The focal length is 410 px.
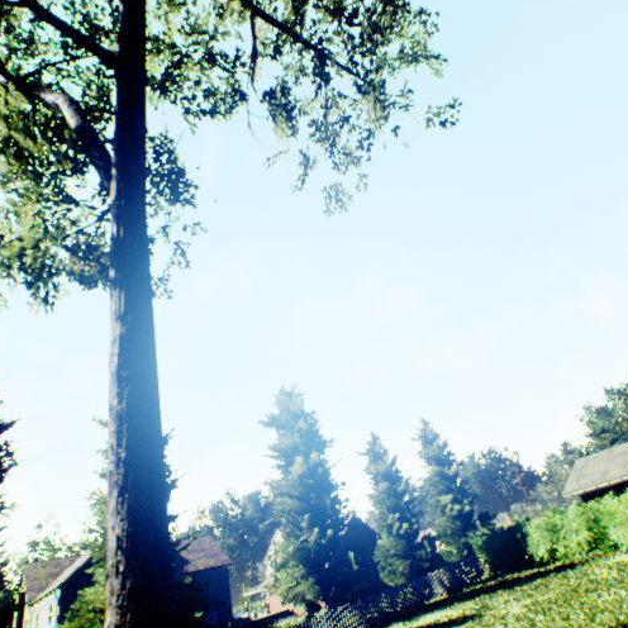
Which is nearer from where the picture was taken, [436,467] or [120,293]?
[120,293]

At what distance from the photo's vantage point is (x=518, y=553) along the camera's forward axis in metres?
24.8

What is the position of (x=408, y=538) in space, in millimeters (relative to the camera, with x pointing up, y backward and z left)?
(-14983, -25372, -6279)

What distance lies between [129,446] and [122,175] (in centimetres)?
421

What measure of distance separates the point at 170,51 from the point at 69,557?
52878mm

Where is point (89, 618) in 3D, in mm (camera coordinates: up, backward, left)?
(-11225, -14273, 8223)

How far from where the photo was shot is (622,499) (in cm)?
2147

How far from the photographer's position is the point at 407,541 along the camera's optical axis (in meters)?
25.3

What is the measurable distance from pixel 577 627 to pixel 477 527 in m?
21.9

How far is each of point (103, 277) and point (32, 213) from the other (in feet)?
10.8

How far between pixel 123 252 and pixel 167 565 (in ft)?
13.4

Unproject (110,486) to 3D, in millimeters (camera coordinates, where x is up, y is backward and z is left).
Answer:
(-1898, -4343, 2198)

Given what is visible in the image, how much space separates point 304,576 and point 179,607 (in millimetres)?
8241

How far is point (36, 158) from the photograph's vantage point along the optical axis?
9745mm

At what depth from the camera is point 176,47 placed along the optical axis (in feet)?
38.0

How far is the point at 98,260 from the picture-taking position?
7.95 metres

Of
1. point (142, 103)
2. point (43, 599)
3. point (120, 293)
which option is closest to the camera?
point (120, 293)

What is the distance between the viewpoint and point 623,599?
35.2 ft

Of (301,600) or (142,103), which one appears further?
(301,600)

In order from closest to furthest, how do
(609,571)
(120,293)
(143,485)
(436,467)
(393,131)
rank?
(143,485), (120,293), (393,131), (609,571), (436,467)

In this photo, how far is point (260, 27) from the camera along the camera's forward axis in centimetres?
1107

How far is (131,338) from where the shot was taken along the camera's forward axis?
5.21 meters
